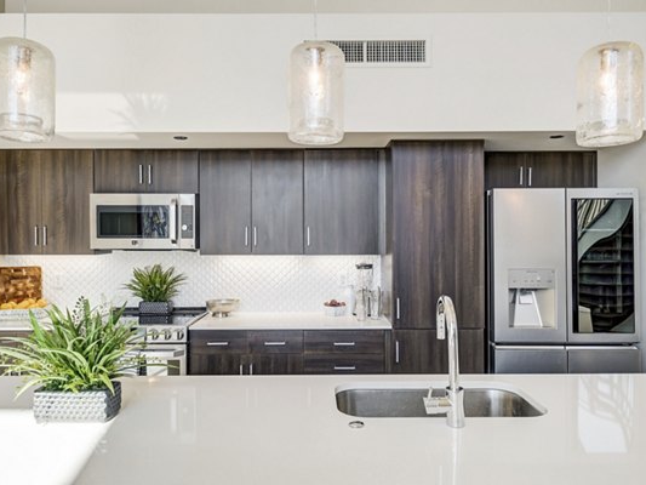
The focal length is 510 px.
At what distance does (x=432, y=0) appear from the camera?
3.60 meters

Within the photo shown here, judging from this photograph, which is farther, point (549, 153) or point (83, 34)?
point (549, 153)

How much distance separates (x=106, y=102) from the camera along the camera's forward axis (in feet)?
10.3

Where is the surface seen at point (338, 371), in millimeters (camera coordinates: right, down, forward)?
(109, 895, 3508)

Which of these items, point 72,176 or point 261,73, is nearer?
point 261,73

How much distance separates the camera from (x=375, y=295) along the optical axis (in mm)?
3959

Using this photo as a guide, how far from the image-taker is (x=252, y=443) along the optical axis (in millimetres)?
1435

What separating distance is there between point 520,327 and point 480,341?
0.27 meters

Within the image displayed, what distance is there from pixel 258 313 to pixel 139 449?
274 cm

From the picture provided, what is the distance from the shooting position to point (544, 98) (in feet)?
10.5

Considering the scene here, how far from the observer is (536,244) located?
3.32 meters

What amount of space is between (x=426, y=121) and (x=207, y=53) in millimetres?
1439

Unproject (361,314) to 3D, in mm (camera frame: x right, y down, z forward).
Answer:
(290, 541, 3797)

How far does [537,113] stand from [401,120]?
85 centimetres

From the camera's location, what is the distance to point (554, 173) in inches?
155

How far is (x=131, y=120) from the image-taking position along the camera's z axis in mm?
3145

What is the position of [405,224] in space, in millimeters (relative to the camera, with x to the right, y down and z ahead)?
(555, -119, 3419)

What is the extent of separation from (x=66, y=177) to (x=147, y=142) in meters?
0.84

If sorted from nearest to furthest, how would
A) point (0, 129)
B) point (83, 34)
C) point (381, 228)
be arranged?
1. point (0, 129)
2. point (83, 34)
3. point (381, 228)

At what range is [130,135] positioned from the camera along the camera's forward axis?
3249 millimetres

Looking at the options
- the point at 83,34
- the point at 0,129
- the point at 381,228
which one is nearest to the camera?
the point at 0,129

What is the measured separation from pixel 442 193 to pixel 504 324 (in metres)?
0.95
